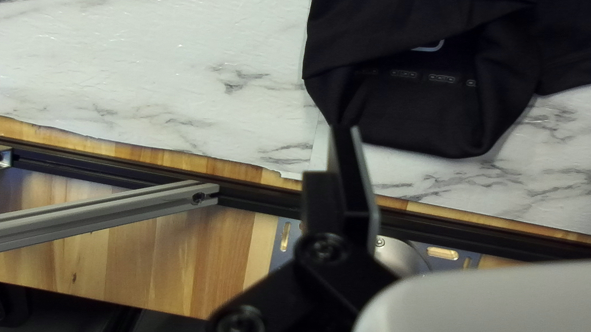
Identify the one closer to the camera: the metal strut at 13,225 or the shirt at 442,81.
The metal strut is the nearer one.
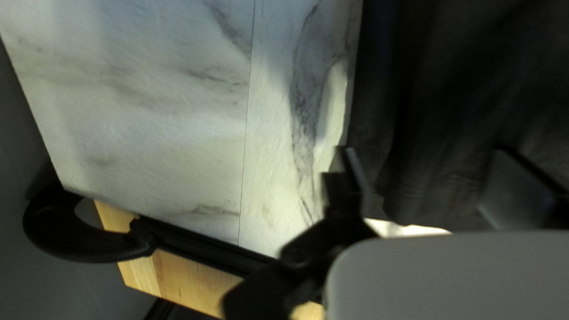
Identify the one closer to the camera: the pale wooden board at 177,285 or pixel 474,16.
Pixel 474,16 is the nearer one.
